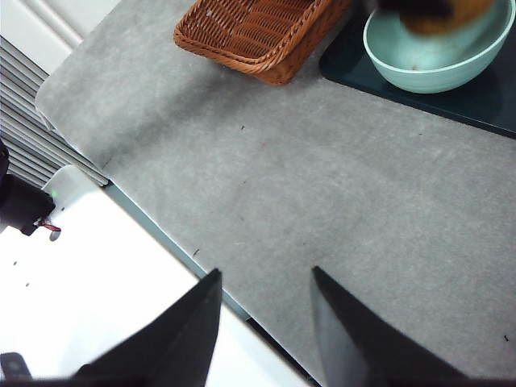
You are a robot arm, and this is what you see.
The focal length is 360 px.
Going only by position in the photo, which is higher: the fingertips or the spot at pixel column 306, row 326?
In the photo, the fingertips appear higher than the spot at pixel column 306, row 326.
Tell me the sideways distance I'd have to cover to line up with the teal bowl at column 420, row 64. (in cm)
That's 15.5 cm right.
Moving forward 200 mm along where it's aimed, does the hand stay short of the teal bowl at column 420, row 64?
Yes.
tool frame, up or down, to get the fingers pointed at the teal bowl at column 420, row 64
Move up.
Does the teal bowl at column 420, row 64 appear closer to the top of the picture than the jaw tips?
Yes.
